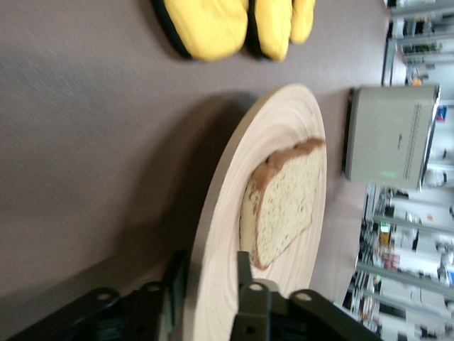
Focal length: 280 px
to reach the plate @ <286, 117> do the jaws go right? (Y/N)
Y
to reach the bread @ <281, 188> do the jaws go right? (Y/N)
Y
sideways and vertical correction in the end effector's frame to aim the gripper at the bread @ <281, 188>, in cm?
right by 5.9 centimetres / up by 4.0 centimetres
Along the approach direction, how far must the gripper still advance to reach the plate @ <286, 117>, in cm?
10.2 centimetres
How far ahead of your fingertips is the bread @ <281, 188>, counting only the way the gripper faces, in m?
0.098 metres
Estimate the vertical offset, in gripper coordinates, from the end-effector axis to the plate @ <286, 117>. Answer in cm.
up by 10.6 centimetres
